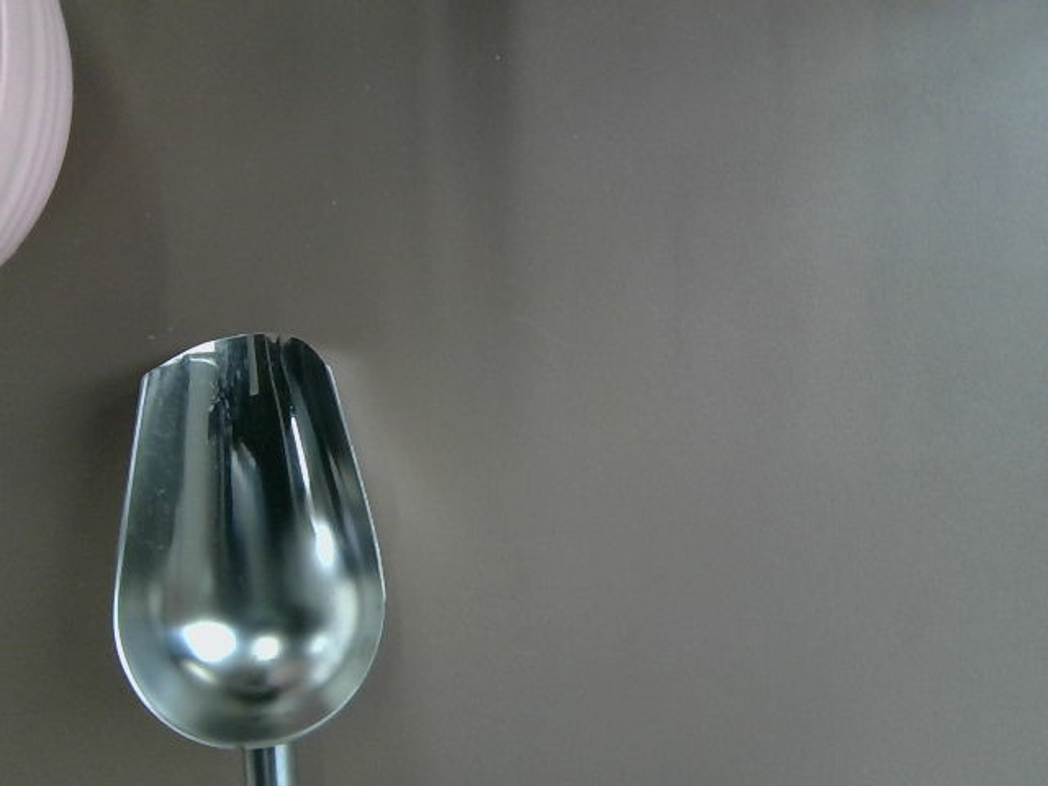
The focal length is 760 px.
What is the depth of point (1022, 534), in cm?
31.6
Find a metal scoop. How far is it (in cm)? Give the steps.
Location: (248, 559)
Edges: (235, 745), (275, 338)
Span in pixels = √((275 - 235)² + (745 - 338)²) = 409 px
True span ≈ 14.8 cm
Depth = focal length × true span / span in pixels = 760 × 14.8 / 409 = 27.5 cm
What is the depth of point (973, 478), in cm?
31.2
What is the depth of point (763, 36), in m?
0.287
